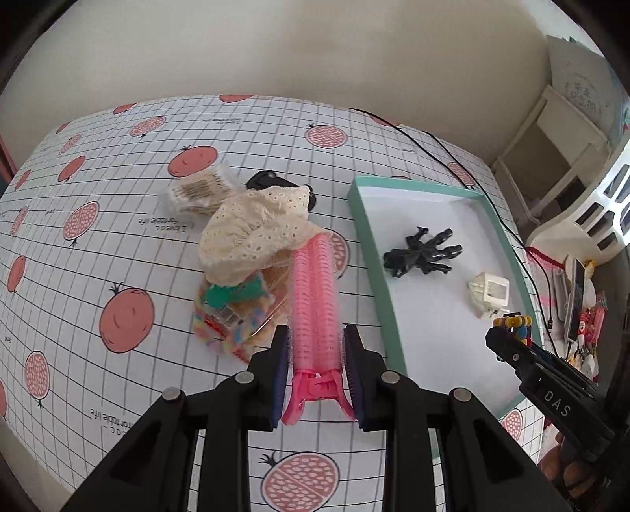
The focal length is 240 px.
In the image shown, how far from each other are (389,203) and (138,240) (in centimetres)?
29.7

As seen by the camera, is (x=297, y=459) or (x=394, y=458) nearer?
(x=394, y=458)

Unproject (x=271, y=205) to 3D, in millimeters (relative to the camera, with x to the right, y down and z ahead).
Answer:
(-25, -39, 137)

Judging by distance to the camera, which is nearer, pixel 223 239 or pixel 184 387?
pixel 223 239

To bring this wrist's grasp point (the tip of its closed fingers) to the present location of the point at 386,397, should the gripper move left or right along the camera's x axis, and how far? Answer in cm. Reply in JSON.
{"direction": "right", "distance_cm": 2.4}

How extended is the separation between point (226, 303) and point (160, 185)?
198 millimetres

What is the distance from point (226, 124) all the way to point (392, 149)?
0.889 ft

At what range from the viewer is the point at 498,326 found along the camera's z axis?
0.502 ft

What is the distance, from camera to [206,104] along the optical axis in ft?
1.115

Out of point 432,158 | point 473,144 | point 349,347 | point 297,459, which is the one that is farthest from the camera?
point 473,144

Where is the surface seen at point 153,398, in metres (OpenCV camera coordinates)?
(-0.138, 0.109, 0.153)

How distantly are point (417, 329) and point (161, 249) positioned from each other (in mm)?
269

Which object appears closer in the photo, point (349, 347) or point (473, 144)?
point (349, 347)

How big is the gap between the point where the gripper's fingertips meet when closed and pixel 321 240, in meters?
0.052

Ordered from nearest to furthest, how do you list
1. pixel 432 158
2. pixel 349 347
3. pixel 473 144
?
pixel 349 347
pixel 432 158
pixel 473 144

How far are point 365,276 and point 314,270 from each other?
0.124m

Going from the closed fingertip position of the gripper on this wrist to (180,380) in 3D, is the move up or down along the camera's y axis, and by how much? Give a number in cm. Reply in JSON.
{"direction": "down", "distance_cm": 5.6}

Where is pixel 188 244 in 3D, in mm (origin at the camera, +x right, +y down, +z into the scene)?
(-126, -27, 220)

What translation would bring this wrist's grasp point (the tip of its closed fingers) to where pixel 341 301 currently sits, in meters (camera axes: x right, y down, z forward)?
(0.025, -0.007, 0.090)

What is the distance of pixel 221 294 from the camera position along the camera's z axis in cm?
17.0

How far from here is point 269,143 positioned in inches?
11.91

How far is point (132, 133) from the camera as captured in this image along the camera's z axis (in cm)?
28.7

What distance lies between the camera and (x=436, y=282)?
0.245 m

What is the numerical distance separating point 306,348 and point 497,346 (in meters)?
0.153

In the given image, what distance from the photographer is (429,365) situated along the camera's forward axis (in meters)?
0.204

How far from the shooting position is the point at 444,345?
21.5cm

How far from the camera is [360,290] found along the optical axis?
22.9 centimetres
